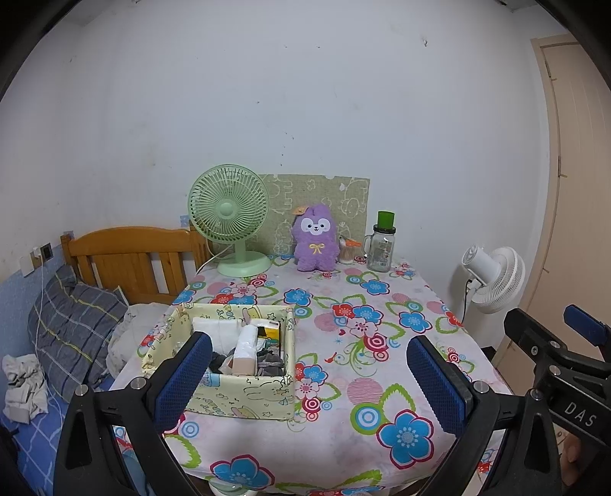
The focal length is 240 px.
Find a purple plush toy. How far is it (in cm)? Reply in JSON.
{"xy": [317, 250], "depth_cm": 70.1}
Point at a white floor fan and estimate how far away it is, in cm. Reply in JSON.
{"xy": [499, 272], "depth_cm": 67.6}
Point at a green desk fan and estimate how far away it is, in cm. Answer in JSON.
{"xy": [228, 198], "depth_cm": 54.2}
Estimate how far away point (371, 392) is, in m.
0.319
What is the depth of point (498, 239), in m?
0.836
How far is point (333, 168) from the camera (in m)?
0.735
